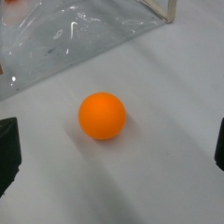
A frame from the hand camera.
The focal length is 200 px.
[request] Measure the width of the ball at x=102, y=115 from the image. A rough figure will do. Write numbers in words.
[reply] four centimetres
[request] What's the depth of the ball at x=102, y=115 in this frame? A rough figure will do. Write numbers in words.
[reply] sixteen centimetres
